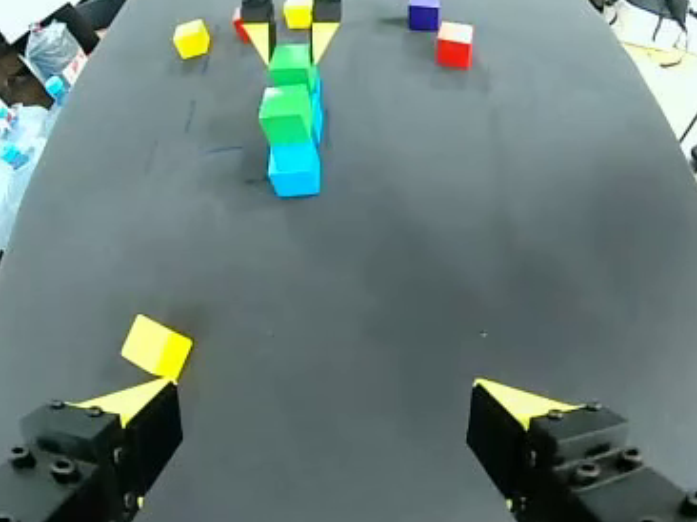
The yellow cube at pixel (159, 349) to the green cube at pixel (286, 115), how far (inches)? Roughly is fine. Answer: roughly 7 in
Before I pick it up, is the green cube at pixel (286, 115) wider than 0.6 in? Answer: yes
